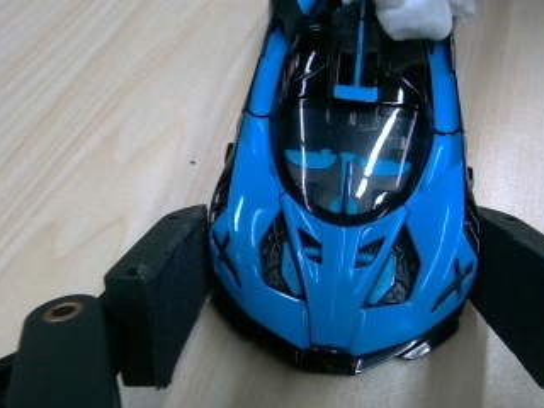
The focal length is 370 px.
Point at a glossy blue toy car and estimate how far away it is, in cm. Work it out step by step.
Position in the image: (344, 225)
Edge pixels: (219, 180), (470, 193)
Size in pixels = √((470 − 219)² + (193 − 180)²) = 251 px
True size ≈ 5.8 cm
Distance from the camera = focal length × true size ÷ size in pixels = 370 × 5.8 ÷ 251 = 8.5 cm
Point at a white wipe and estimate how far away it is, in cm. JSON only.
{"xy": [413, 19], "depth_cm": 8.8}
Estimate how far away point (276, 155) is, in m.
0.088
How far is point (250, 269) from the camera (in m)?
0.079
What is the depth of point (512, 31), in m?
0.154
